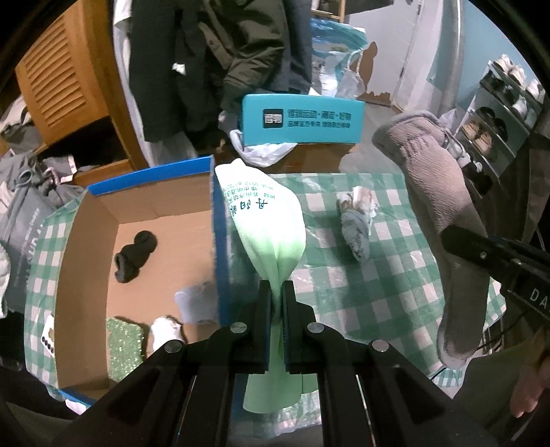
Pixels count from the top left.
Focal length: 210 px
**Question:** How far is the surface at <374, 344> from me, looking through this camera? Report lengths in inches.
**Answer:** That's 2.6 in.

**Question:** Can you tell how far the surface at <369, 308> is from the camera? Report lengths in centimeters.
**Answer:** Around 28.2 cm.

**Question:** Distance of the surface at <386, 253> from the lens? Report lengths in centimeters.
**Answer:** It's roughly 33.4 cm from the lens.

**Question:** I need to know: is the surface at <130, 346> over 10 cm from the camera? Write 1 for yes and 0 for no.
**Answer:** 1

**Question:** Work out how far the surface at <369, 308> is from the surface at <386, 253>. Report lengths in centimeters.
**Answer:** I get 10.8 cm.

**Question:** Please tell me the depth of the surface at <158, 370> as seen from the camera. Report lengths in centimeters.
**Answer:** Around 5.3 cm.

